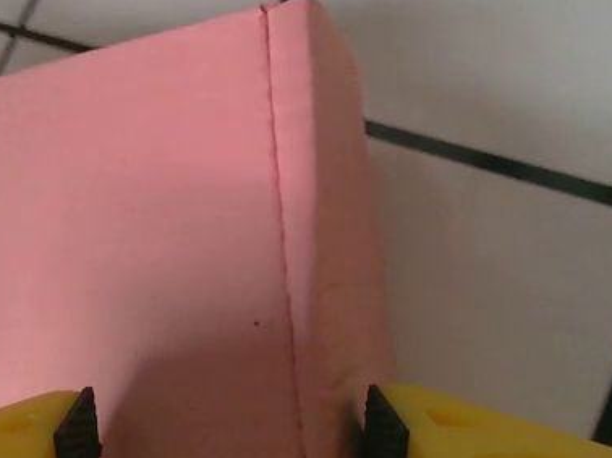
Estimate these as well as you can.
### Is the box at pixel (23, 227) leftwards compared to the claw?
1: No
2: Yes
2

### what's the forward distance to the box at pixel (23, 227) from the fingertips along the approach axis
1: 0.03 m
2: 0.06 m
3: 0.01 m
1

